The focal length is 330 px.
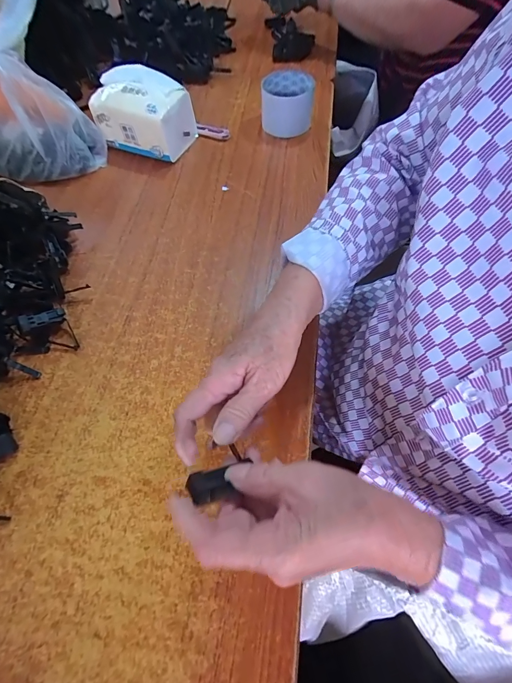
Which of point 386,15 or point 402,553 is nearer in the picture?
point 402,553

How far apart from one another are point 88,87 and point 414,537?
0.845 metres

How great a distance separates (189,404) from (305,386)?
141 mm

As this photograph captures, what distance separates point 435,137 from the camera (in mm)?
270

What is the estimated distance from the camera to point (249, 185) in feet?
1.621

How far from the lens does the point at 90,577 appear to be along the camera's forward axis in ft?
0.894

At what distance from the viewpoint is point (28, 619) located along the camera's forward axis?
260 millimetres

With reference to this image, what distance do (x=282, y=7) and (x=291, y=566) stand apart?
2.975 ft

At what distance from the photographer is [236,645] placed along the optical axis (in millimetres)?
251

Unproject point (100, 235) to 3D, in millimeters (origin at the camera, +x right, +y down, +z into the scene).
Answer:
(-217, -148, 454)

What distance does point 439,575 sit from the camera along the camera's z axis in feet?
0.609

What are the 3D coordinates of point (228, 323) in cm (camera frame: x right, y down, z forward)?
(-3.2, -2.1, 38.5)

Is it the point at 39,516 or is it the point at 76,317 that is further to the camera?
the point at 76,317

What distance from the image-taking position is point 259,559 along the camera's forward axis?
0.183 meters

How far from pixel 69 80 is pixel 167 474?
76.7 cm

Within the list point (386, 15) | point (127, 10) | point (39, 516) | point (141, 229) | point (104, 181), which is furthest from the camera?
point (127, 10)

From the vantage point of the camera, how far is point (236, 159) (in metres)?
0.522

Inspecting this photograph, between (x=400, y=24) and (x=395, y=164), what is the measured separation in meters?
0.499

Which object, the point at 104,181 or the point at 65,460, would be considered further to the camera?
the point at 104,181

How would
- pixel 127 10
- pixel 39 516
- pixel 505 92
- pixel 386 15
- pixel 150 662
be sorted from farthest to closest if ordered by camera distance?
1. pixel 127 10
2. pixel 386 15
3. pixel 39 516
4. pixel 150 662
5. pixel 505 92

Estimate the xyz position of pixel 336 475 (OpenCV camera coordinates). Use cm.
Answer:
(5.1, 8.6, 20.9)

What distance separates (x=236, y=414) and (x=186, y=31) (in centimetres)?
80.8

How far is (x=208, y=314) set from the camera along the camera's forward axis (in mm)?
391
